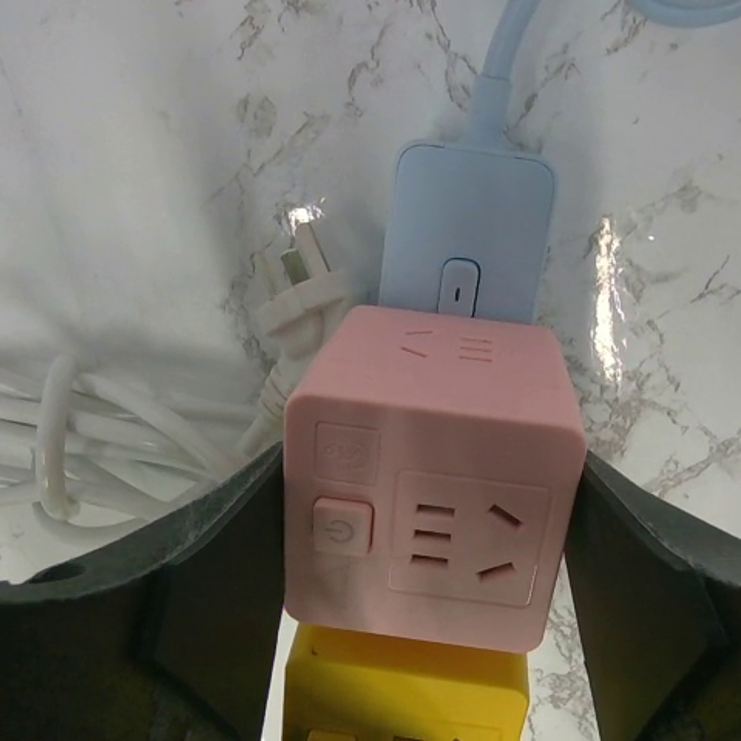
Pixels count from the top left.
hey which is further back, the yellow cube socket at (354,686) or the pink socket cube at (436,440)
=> The yellow cube socket sits farther back.
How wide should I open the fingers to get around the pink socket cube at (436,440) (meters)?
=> Maybe 0.057 m.
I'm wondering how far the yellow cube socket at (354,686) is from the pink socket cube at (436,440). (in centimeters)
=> About 6.7 cm.
